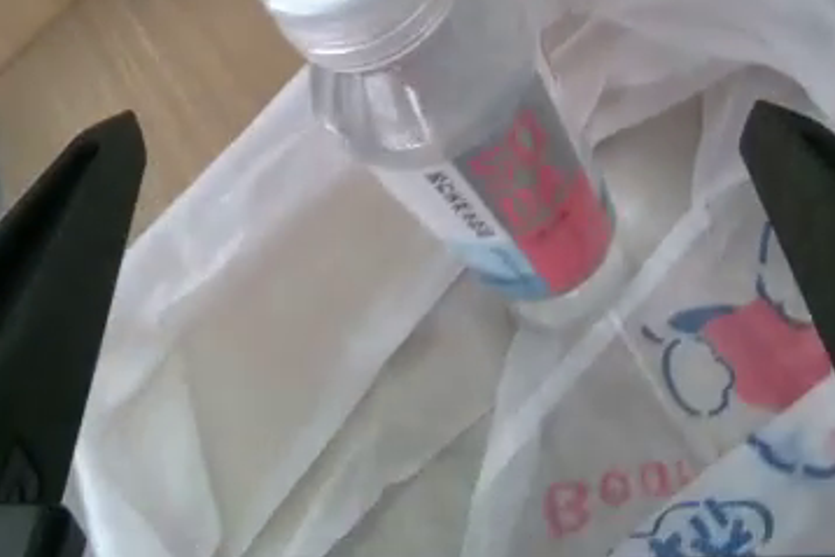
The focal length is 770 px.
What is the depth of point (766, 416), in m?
0.248
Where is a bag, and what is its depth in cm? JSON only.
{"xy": [332, 420], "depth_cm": 30.3}
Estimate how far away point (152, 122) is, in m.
0.455
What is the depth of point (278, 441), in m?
0.304
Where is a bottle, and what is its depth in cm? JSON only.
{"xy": [407, 24], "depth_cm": 14.9}
